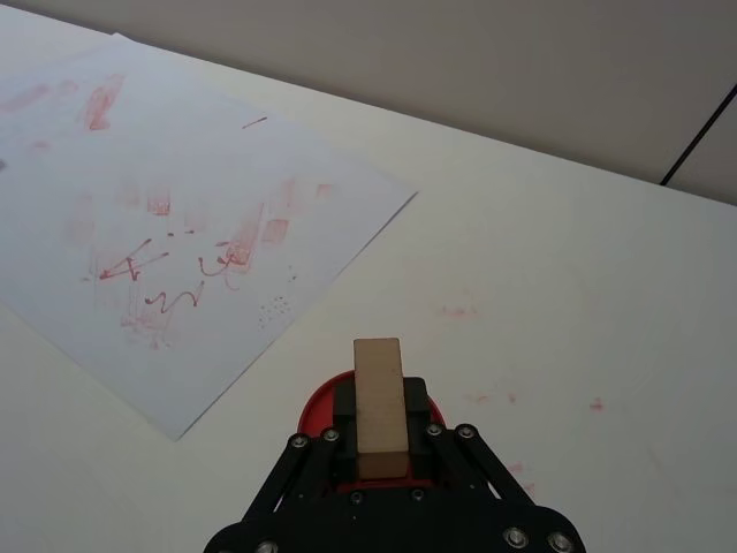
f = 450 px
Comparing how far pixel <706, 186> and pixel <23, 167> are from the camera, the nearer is pixel <23, 167>.
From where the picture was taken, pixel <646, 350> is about 258 mm away.
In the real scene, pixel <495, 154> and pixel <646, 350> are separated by 175 mm, point to point.
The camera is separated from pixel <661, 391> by 243 mm.
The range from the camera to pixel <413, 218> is 298 mm.
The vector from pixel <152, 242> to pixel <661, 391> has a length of 295 mm.
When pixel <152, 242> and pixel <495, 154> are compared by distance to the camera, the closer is pixel <152, 242>.
